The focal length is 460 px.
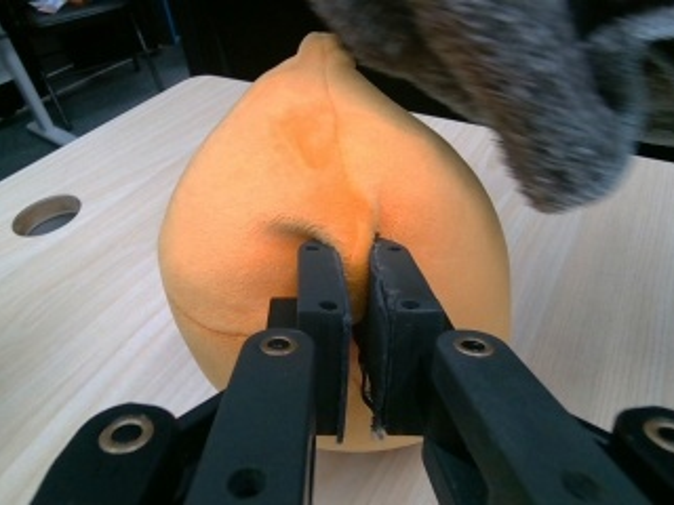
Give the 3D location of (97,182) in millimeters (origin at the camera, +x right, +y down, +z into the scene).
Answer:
(-192, -57, 355)

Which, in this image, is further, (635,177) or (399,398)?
(635,177)

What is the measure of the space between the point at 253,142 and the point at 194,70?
61.82 inches

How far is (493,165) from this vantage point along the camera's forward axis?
0.338 m

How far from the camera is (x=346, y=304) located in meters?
0.081

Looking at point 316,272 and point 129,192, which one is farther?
point 129,192

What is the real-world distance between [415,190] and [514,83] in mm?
37

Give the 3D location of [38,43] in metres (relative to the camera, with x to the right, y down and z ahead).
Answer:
(-1.314, -0.925, 1.925)

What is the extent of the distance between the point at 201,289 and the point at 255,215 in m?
0.023

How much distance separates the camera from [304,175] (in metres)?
0.112

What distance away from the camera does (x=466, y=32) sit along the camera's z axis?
11.6cm

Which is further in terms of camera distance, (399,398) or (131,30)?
(131,30)

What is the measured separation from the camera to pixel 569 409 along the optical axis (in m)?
0.199

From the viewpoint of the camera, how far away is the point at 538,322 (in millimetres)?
233

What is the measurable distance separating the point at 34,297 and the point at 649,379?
12.77 inches

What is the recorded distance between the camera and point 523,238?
0.917ft

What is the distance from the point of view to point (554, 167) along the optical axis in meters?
0.124

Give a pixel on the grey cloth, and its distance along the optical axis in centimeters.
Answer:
(517, 85), 11.8 centimeters

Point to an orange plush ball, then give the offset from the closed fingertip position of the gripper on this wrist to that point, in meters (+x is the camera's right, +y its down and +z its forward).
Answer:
[285,198], offset (-0.015, -0.020, -0.006)
